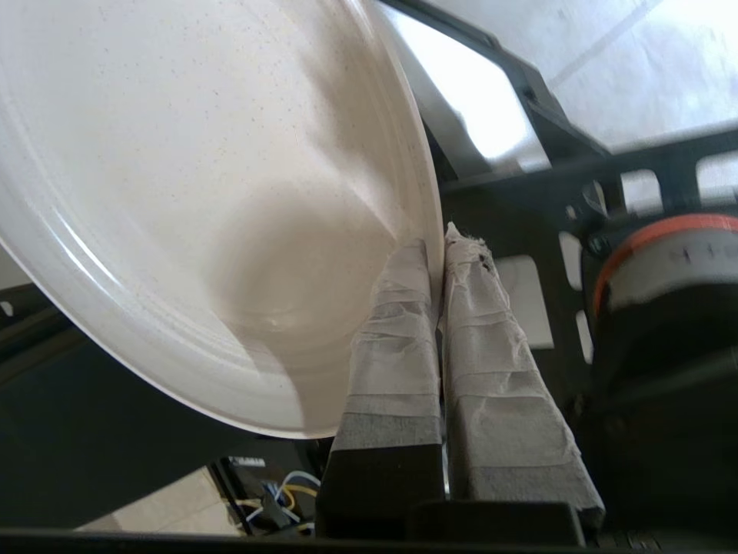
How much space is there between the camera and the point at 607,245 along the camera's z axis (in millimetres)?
234

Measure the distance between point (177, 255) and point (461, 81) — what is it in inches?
13.01

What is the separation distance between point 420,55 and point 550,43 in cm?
26.8

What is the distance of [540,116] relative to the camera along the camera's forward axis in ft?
1.499

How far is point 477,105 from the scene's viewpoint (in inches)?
17.84

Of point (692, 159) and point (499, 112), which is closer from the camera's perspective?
point (692, 159)

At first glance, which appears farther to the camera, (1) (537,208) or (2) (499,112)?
(2) (499,112)

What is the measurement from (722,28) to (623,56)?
103mm

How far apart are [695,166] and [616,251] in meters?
0.053

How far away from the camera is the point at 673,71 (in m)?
0.572

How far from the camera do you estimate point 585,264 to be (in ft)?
0.805

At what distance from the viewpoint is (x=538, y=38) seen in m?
0.620

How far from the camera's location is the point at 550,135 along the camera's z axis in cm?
45.9

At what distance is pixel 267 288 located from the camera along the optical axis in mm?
218

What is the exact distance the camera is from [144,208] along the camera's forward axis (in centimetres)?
21.2

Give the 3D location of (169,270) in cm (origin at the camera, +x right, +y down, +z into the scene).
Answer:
(-8.8, -0.3, 22.3)

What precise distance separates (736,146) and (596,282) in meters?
0.083

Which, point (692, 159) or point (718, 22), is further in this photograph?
point (718, 22)

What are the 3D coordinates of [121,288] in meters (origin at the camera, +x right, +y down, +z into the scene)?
(-0.108, 0.005, 0.222)

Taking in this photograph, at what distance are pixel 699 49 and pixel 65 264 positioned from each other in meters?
0.667

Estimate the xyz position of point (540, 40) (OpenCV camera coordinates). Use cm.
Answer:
(22.0, -30.3, 62.0)
